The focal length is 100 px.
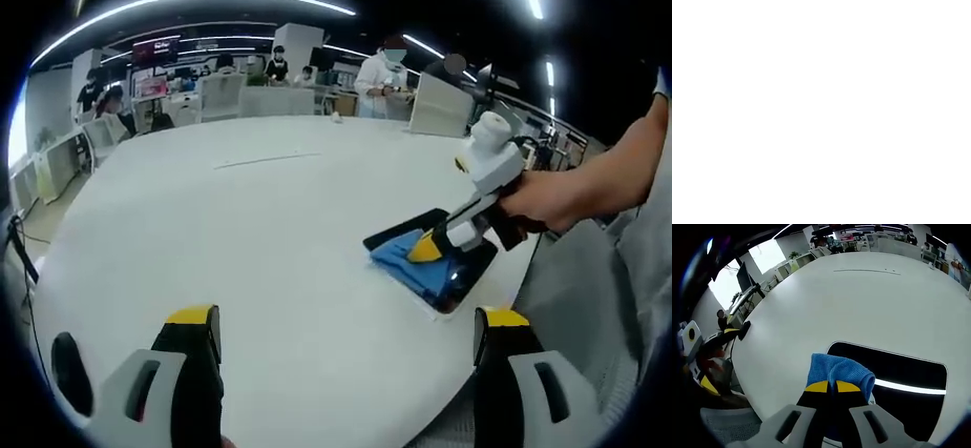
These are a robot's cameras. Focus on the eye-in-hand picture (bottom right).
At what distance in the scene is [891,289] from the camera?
212 millimetres

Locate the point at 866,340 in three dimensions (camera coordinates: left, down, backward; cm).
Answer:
(-6.8, 0.5, -15.6)

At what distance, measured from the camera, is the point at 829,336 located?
0.613 ft

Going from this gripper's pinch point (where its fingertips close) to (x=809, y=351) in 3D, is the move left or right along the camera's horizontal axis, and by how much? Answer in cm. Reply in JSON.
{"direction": "left", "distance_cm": 4.3}

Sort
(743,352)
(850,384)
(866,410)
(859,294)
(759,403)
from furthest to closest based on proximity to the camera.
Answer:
(743,352), (859,294), (759,403), (850,384), (866,410)

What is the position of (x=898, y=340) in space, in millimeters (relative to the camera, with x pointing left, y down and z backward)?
(-122, 5, -136)

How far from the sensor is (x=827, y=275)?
37.5cm

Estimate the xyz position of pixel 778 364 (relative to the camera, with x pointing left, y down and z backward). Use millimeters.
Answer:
(105, 58, -187)

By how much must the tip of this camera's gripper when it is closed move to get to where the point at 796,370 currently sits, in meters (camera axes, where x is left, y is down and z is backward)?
(0.066, 0.004, -0.039)

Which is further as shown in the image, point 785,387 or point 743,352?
point 743,352

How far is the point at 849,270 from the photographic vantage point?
1.165ft

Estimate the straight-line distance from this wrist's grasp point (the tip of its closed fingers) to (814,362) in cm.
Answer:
3.5

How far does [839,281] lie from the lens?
0.308 metres

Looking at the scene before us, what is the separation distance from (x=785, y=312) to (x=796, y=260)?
3.823 meters

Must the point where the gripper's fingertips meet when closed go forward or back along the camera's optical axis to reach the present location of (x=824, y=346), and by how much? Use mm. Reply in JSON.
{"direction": "forward", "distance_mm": 49}

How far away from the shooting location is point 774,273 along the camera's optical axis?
10.904 feet

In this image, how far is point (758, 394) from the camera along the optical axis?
15.7cm

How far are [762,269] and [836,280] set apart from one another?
4.653 meters

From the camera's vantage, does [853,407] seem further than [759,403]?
No

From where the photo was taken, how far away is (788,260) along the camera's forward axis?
3.134 m

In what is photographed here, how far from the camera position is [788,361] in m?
0.182

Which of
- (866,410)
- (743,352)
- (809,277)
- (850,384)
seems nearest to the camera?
(866,410)

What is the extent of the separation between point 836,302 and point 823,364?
17.1cm

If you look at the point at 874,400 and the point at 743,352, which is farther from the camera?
the point at 743,352

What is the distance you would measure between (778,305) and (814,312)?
8.71 inches

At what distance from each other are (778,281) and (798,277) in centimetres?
441.5

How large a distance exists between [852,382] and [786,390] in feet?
0.392
